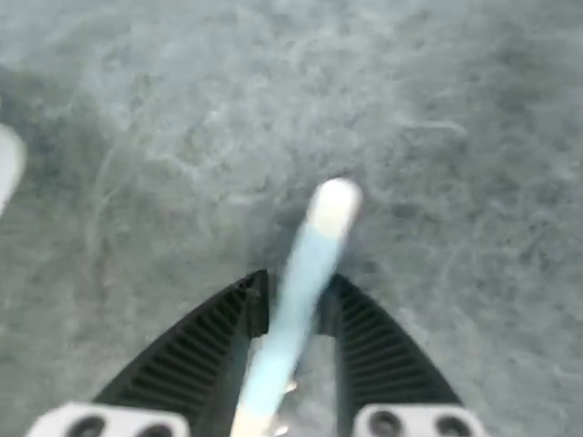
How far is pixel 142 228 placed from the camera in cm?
12.3

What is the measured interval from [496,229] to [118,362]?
12.2 centimetres

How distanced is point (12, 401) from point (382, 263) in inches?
5.10

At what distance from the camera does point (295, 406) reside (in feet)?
0.432

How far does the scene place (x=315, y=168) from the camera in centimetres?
11.8

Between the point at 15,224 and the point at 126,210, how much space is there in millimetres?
35

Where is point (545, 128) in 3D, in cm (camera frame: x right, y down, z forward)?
(6.8, -2.5, 11.4)

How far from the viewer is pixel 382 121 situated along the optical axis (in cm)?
11.5

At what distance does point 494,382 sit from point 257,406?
0.073 meters

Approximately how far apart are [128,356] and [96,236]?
3.9 cm

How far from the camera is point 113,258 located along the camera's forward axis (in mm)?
124

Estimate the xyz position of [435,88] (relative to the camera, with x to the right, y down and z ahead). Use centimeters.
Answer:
(3.7, -3.6, 11.3)

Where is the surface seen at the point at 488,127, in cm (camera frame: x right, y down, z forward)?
(5.2, -2.5, 11.4)

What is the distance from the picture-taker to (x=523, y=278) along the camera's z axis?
0.121 meters

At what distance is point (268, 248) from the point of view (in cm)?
12.2

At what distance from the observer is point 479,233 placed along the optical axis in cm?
11.9

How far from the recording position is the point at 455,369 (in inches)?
5.01
